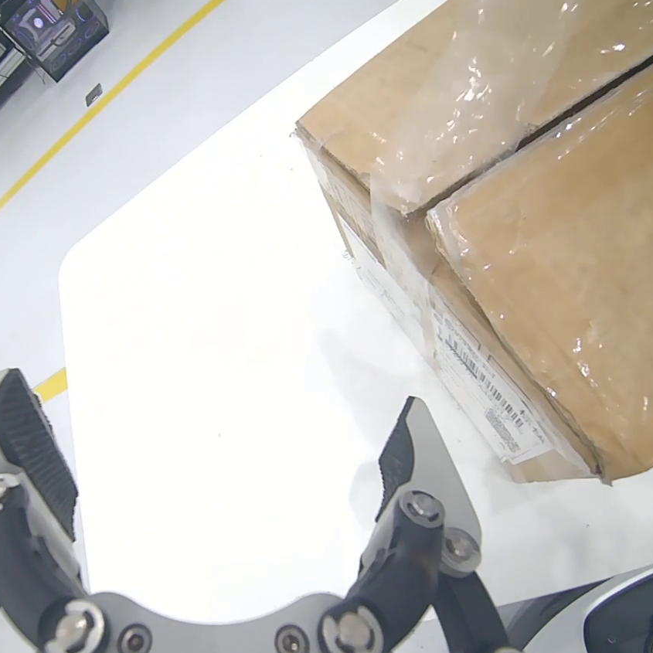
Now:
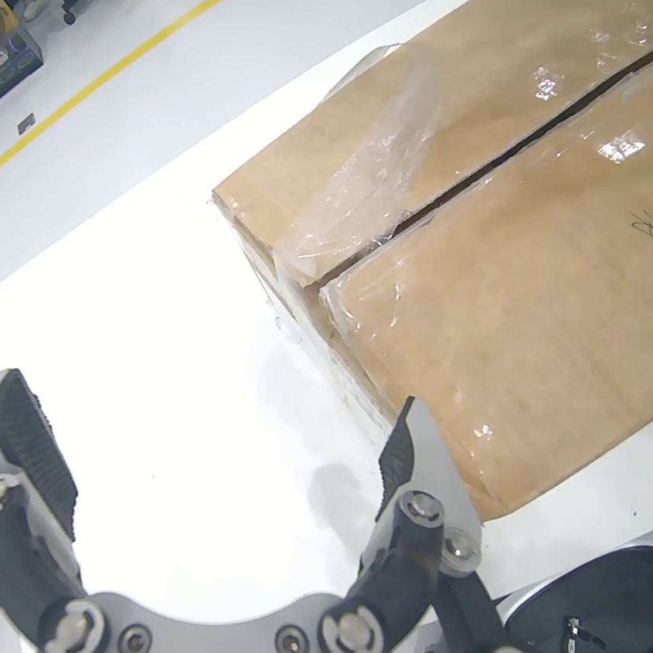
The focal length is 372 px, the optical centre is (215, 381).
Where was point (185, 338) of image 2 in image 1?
[255, 296]
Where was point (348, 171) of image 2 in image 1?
[456, 85]
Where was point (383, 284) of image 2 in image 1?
[504, 205]
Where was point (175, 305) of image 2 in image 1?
[245, 262]
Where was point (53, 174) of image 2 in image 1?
[120, 143]
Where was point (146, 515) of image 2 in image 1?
[211, 472]
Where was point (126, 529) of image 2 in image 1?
[190, 485]
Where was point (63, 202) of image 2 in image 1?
[129, 172]
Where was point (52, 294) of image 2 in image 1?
[121, 255]
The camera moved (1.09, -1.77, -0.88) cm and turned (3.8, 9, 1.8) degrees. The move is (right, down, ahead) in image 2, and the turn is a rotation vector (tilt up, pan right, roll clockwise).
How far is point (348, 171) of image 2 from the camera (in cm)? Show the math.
Match in image 1: (456, 85)
Lens distortion: too large to triangulate
Depth by eye: about 20.2 cm
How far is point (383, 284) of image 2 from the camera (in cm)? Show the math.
Match in image 1: (504, 205)
Lens distortion: too large to triangulate
Depth by eye: about 16.6 cm
